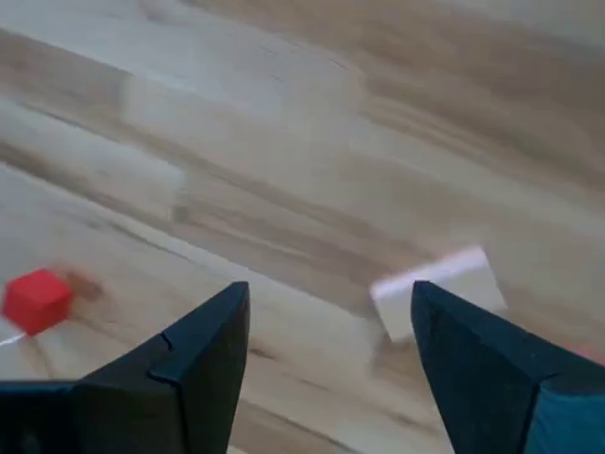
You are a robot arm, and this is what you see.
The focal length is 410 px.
(1) How much approach distance remains between the fingertips and the red block at (38, 296)? In inches, please. No need to be exact. Spell it out.
Solution: six inches
(2) What's the lateral misalignment of the red block at (38, 296) relative to the jaws? In inches, please. No need to be exact. Spell it out.
Solution: left seven inches
